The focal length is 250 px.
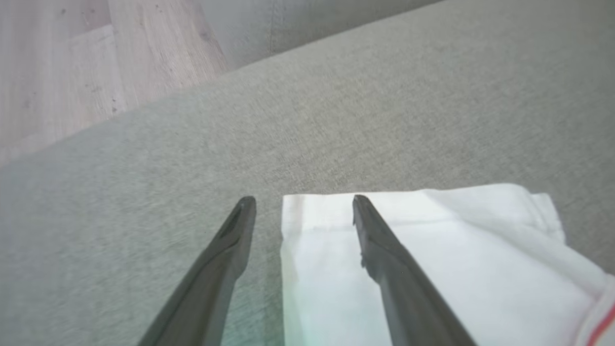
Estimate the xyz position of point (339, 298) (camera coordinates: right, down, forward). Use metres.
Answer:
(0.013, 0.052, 0.100)

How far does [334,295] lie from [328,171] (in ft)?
0.194

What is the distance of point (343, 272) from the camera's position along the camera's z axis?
0.105 m

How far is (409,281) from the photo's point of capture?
65mm

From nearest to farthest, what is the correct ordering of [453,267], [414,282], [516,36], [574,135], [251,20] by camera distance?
1. [414,282]
2. [453,267]
3. [574,135]
4. [516,36]
5. [251,20]

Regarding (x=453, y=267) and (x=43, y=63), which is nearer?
(x=453, y=267)

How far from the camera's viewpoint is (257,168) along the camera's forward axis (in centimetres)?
13.3

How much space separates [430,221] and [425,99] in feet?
0.252

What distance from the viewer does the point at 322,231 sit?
0.115m

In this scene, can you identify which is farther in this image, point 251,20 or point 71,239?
point 251,20

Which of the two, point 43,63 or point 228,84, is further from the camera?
point 43,63

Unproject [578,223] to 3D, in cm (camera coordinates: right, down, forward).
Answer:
(13.2, 2.4, 11.5)

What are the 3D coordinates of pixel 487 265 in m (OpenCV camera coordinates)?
(0.076, 0.039, 0.102)

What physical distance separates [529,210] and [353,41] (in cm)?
15.0

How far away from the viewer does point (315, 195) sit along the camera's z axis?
4.88 inches

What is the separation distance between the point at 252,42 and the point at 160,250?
0.922 ft

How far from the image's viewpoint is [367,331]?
92mm

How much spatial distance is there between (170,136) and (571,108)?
0.797 ft

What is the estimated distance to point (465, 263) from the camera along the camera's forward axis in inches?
4.10

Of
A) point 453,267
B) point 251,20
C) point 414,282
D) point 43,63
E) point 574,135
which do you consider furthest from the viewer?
point 43,63

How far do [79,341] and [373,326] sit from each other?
0.128m

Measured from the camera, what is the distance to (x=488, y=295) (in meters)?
0.097

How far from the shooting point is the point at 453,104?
0.147 meters
